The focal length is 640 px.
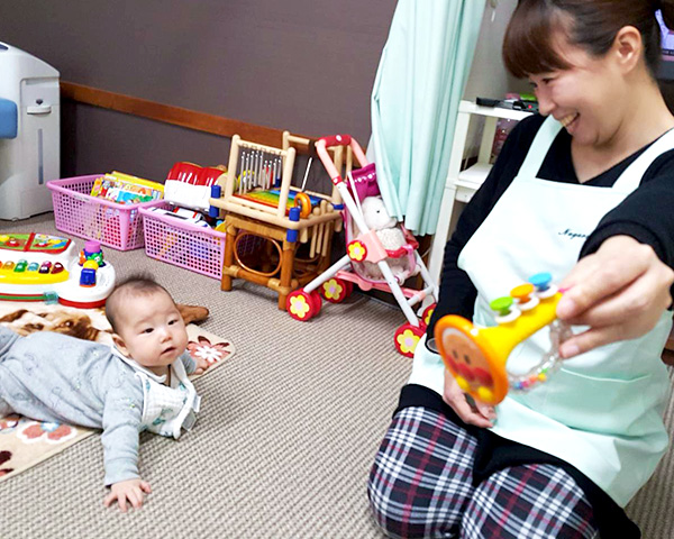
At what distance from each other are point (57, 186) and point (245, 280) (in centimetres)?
82

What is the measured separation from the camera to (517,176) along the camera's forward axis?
102 cm

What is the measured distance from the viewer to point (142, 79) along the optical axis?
95.7 inches

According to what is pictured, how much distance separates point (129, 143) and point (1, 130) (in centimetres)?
47

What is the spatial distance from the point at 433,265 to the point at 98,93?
5.12 ft

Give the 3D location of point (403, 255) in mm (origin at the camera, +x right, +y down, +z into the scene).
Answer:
(186, -39, 1781)

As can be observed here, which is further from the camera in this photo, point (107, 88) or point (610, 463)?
point (107, 88)

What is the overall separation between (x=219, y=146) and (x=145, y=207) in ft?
1.16

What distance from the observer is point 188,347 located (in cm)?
158

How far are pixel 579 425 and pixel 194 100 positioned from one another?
1.84 m

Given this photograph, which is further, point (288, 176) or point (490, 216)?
point (288, 176)

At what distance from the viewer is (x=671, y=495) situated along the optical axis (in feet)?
4.09

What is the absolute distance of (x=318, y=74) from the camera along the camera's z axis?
2.03 meters

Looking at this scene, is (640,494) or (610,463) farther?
(640,494)

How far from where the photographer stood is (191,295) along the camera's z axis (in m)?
1.93

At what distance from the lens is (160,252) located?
219cm

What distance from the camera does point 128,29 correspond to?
7.89 ft

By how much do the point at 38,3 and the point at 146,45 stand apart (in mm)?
599

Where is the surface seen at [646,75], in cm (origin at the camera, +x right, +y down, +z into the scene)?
(41, -26, 85)

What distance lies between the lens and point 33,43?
2672 mm

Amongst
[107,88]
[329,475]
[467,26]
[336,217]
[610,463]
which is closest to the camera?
[610,463]

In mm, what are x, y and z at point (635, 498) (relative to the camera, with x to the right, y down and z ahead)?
(571, 438, 1227)

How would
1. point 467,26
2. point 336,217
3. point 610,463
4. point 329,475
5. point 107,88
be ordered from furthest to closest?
point 107,88
point 336,217
point 467,26
point 329,475
point 610,463
